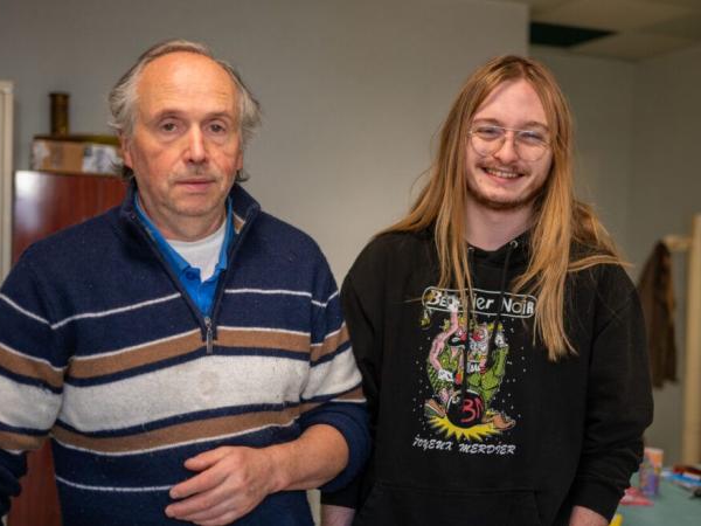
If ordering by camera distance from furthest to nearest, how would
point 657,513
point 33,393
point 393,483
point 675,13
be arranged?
point 675,13 → point 657,513 → point 393,483 → point 33,393

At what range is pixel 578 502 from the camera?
57.9 inches

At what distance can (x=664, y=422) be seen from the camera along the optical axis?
512 cm

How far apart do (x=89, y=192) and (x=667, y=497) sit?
2331 mm

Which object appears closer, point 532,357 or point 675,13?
point 532,357

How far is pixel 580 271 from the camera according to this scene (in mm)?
1521

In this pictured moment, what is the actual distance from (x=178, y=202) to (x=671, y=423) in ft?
15.6

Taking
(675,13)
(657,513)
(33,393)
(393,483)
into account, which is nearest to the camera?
(33,393)

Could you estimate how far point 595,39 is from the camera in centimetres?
486

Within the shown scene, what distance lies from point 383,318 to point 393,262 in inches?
4.7

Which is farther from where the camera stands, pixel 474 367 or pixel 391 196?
pixel 391 196

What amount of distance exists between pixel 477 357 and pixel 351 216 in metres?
2.66

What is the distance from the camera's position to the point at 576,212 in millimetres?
1595

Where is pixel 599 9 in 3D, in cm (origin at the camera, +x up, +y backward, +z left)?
(138, -417, -136)

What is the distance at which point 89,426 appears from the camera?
112 cm

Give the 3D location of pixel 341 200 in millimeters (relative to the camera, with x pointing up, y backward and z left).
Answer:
(329, -4077, 46)

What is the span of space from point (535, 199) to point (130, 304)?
0.84m

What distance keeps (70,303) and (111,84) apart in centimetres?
278

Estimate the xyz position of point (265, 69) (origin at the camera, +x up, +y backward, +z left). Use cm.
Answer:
(97, -387, 42)

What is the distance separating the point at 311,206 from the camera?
4.01 meters

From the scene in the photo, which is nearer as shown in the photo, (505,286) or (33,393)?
(33,393)

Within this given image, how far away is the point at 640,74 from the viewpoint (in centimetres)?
540

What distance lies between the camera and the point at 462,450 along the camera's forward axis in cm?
145
